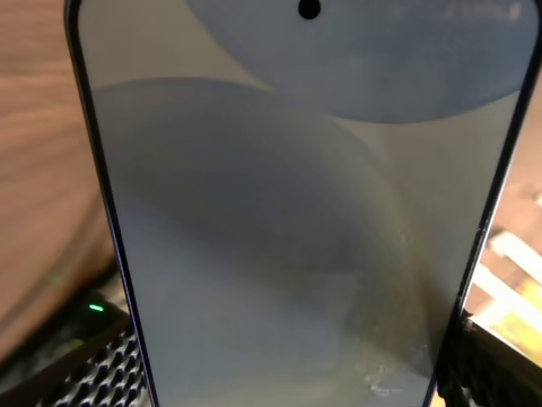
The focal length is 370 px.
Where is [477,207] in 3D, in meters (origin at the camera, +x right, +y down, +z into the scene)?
(0.038, 0.001, 0.067)

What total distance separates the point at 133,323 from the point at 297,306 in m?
0.039

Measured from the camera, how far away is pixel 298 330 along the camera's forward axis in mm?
83

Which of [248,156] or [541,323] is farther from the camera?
[541,323]

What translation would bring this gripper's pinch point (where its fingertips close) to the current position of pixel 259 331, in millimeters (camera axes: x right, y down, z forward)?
(-4, -5, -11)

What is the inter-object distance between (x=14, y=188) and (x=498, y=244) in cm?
101.9

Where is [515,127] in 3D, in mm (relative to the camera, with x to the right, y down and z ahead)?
(41, -13, 60)

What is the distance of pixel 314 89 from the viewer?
60 mm

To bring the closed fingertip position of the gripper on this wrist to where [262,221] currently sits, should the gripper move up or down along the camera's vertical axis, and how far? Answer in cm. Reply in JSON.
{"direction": "up", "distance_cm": 3.1}

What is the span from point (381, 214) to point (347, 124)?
19 mm

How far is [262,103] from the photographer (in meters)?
0.061

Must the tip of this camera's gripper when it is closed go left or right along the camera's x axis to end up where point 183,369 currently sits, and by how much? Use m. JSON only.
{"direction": "left", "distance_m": 0.022}

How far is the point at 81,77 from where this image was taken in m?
0.062

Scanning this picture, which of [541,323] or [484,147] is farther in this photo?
[541,323]

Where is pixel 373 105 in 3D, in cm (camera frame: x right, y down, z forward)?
(1.7, -1.6, 6.0)

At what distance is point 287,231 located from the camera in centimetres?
7.2

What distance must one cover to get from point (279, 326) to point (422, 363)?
0.035 meters

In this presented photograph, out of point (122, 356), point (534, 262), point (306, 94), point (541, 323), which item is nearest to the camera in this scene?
point (306, 94)

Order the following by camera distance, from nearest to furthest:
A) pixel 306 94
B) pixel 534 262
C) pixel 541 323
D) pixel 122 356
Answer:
pixel 306 94
pixel 122 356
pixel 534 262
pixel 541 323

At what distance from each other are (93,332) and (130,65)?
1.752 ft

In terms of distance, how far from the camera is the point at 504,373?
66mm

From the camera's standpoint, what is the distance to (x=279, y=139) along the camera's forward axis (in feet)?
0.210

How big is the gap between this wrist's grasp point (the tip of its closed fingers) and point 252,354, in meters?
0.010

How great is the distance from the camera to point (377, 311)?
7.9 centimetres

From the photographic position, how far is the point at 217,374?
90 millimetres

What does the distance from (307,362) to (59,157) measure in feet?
0.914

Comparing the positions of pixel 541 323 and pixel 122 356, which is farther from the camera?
pixel 541 323
